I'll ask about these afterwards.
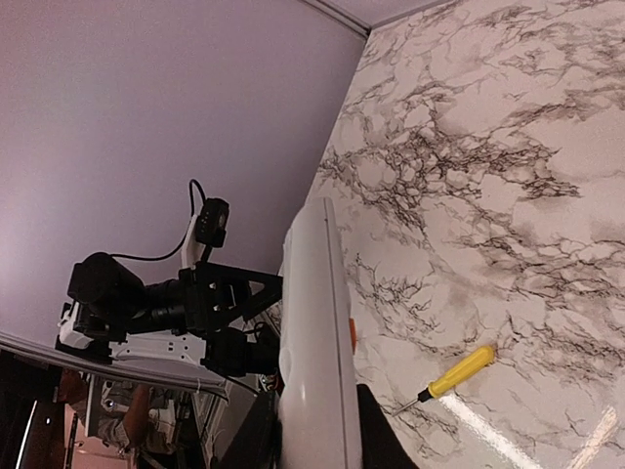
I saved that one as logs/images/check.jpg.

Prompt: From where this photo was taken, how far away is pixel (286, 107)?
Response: 74.3cm

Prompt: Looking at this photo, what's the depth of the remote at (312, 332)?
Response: 8.8cm

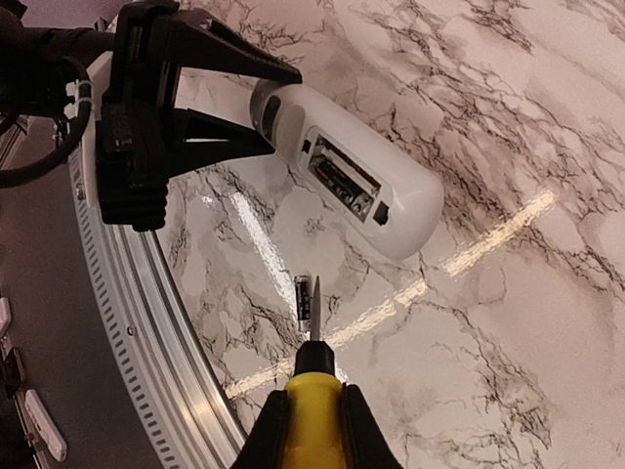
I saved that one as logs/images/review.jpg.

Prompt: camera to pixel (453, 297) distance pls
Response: 21.3cm

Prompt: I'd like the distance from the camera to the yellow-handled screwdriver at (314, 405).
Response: 8.3cm

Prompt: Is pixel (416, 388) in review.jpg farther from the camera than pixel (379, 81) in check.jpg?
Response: no

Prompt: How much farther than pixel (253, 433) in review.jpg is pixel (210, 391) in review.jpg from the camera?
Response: 20.5cm

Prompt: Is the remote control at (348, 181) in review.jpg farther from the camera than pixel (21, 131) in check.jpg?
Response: no

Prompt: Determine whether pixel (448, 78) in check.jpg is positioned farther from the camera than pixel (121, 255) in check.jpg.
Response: no

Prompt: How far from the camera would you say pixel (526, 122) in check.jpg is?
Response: 30.7cm

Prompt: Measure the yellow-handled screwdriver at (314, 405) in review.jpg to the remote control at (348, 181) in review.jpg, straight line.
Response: 10.2cm

